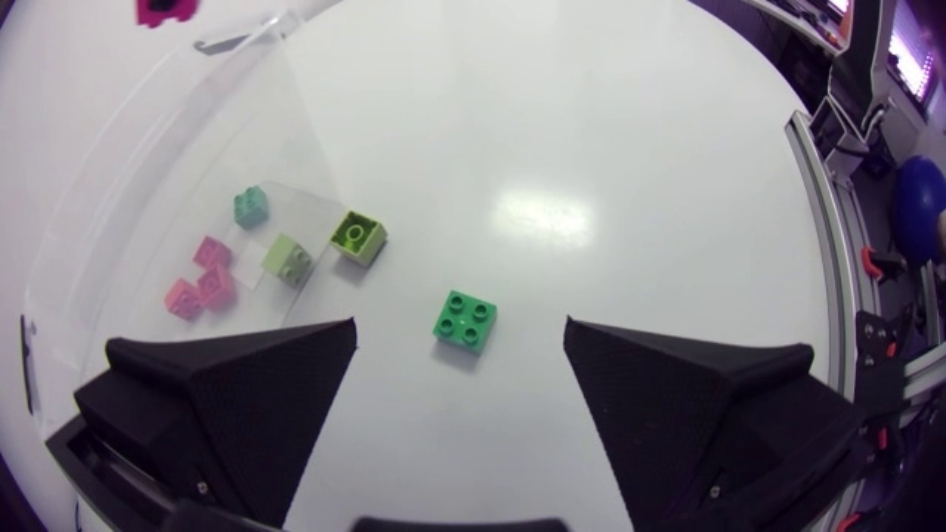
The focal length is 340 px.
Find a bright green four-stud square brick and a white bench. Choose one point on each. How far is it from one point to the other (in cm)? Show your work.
Bright green four-stud square brick: pixel (464, 321), depth ≈ 20.5 cm
White bench: pixel (593, 148), depth ≈ 28.1 cm
Offset in the image plane ≈ 18.0 cm
Depth offset = 28.1 - 20.5 = 7.6 cm
Straight-line distance = √(offset in the image plane² + depth offset²) = √(18.0² + 7.6²) = 19.5 cm
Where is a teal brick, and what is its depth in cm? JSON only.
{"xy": [249, 207], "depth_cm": 17.0}
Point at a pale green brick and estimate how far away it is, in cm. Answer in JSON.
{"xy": [286, 262], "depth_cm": 22.3}
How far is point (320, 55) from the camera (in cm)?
44.5
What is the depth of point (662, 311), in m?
0.205
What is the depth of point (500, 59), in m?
0.365
